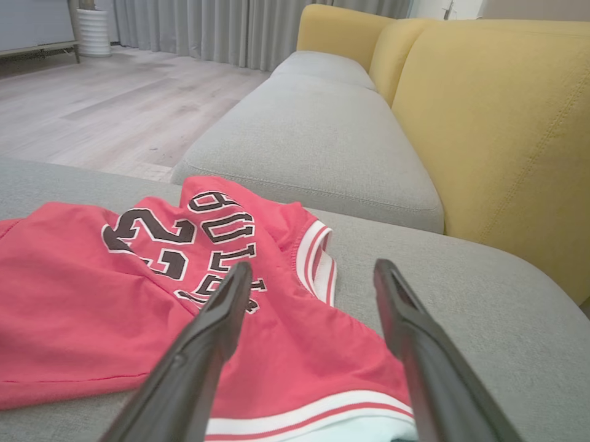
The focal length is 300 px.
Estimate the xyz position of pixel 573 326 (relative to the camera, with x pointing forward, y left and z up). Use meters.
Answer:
(0.313, -0.317, -0.119)

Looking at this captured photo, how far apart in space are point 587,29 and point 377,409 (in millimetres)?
600

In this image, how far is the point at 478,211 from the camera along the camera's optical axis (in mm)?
537

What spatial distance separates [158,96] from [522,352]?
2.32 meters

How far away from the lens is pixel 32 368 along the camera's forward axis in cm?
18.5

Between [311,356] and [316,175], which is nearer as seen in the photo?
[311,356]

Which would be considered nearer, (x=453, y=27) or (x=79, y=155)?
(x=453, y=27)

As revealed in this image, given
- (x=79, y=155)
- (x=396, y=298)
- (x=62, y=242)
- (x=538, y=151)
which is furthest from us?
(x=79, y=155)

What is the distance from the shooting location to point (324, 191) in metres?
0.56

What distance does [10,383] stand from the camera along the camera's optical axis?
0.17 metres

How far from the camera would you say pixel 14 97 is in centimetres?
170.4

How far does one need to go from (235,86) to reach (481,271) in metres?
2.64

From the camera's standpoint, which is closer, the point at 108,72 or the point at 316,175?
the point at 316,175

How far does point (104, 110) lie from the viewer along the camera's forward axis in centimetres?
172.5

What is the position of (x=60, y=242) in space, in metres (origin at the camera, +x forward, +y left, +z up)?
(0.251, 0.192, -0.018)

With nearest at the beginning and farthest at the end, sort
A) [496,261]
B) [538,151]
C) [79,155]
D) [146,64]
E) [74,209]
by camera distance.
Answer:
[74,209] < [496,261] < [538,151] < [79,155] < [146,64]

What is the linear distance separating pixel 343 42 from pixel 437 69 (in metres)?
1.81

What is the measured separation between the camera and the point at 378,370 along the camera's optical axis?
19.5cm

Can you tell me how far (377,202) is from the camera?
1.846 ft

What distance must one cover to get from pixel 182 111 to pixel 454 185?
1.71 meters

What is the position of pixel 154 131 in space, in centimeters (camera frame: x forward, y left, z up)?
(156.4, 69.6, 44.1)

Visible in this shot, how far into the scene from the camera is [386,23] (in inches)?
91.44

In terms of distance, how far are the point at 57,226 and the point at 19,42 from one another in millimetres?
2612
